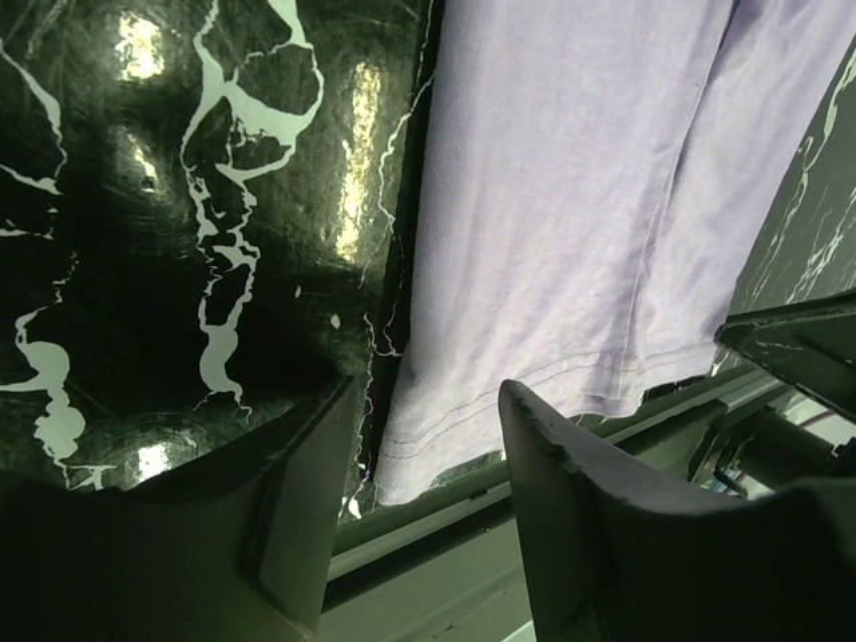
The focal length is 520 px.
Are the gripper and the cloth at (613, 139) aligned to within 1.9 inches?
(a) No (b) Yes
(a)
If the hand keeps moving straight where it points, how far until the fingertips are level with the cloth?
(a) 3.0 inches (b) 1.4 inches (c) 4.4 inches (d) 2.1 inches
(a)
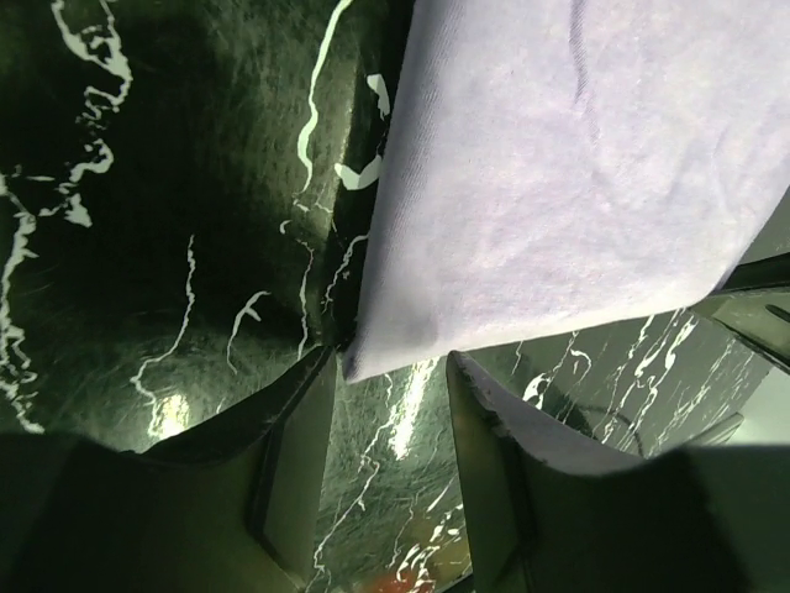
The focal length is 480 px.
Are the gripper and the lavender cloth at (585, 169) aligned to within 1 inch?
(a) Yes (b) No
(b)
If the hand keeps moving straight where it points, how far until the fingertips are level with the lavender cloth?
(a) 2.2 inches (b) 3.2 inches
(a)
